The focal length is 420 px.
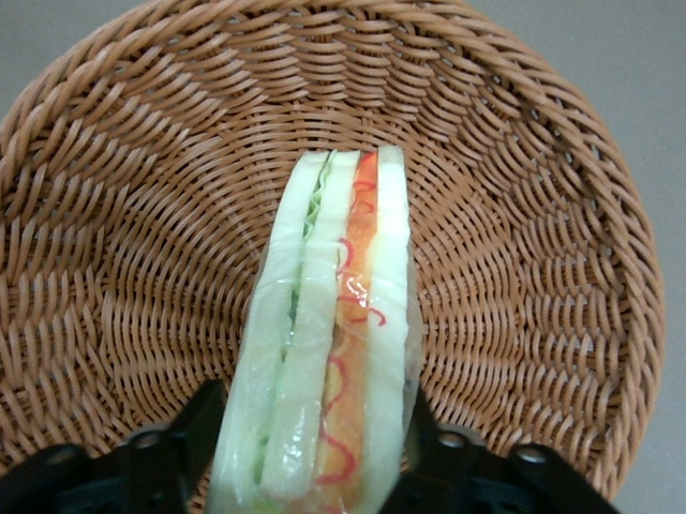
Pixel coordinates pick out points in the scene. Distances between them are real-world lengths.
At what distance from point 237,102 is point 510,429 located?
0.676 feet

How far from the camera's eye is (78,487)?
0.100 m

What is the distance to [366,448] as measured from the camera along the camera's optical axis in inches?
4.40

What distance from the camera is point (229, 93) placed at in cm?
18.4

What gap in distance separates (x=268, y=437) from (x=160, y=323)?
0.122 meters

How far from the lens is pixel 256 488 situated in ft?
0.347

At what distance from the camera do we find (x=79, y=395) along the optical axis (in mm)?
196

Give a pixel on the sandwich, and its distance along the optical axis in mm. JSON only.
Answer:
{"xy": [327, 354], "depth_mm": 122}

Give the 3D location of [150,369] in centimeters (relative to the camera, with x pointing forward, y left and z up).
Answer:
(20.6, 9.7, -5.4)

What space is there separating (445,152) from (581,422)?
140mm

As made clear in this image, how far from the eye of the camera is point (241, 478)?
107 mm

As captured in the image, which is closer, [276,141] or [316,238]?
[316,238]

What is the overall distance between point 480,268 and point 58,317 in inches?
7.97

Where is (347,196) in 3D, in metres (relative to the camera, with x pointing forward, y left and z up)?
(0.159, -0.001, 0.025)

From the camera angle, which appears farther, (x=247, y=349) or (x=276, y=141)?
(x=276, y=141)

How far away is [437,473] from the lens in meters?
0.095

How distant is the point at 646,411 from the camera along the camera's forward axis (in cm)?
17.5
